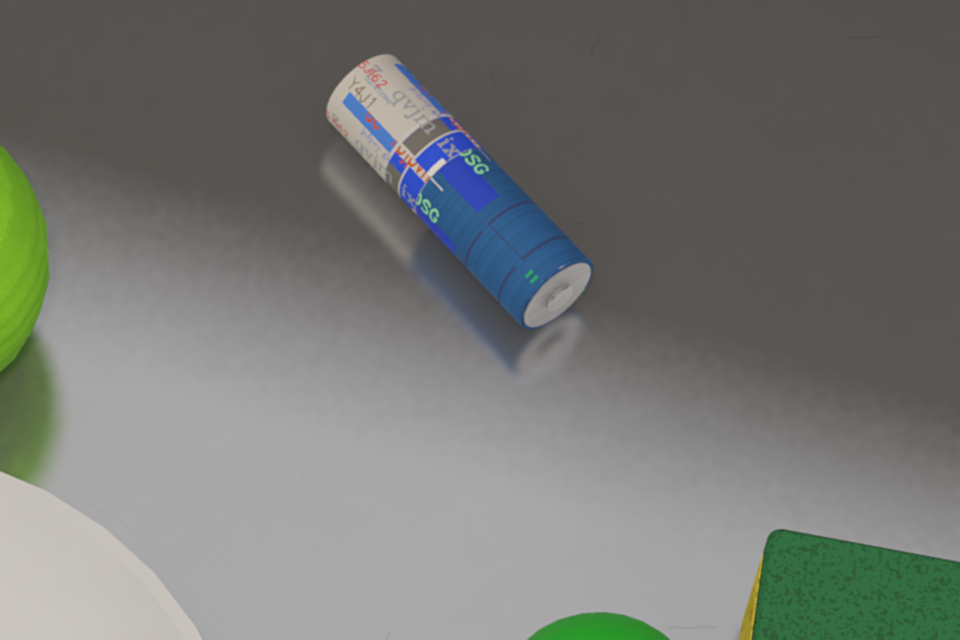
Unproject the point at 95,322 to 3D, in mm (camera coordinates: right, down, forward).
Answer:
(-84, 1, 712)

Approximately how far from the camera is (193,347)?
710 millimetres

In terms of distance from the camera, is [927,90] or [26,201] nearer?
[26,201]

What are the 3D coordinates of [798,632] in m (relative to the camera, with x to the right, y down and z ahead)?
(0.063, 0.062, 0.639)

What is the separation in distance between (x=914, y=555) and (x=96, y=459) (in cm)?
17.5

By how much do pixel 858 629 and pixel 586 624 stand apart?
0.05m

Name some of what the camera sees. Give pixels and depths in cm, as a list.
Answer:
- battery (459, 191): 71.4 cm

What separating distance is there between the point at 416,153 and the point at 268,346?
0.178 ft

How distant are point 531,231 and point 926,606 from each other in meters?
0.13

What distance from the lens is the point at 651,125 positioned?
0.75m

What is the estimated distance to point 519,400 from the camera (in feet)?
2.33

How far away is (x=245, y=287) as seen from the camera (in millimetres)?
720

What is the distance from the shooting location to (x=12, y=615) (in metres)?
0.65

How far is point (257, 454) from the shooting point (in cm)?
69.7

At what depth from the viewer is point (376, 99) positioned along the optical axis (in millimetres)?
726

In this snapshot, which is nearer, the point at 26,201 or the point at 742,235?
the point at 26,201

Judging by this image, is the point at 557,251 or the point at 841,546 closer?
the point at 841,546

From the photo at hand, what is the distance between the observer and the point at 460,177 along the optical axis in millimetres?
715
